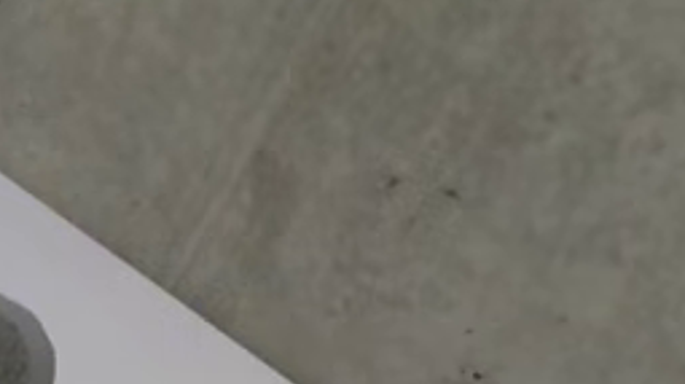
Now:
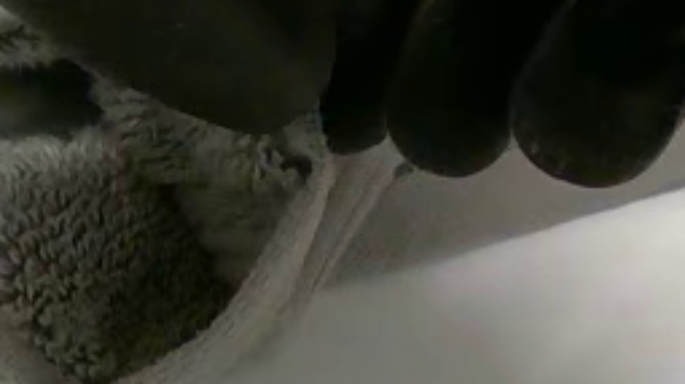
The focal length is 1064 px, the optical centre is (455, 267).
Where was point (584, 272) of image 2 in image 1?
out of view
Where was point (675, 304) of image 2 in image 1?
out of view
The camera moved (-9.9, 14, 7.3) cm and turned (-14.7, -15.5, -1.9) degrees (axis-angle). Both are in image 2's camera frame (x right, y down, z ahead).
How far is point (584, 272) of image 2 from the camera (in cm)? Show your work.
In image 1: out of view, so can't triangulate
Depth ~ 21.8 cm
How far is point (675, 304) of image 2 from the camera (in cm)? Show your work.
In image 1: out of view, so can't triangulate
Depth ~ 22.6 cm
